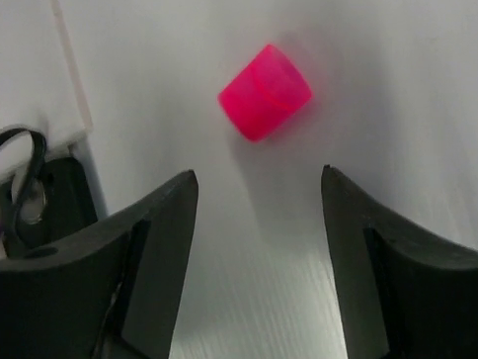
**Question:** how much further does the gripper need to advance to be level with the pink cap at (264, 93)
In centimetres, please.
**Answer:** ~2.2 centimetres.

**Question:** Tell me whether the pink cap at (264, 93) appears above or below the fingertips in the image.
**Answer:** Above.

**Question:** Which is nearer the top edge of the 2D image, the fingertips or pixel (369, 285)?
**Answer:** The fingertips.

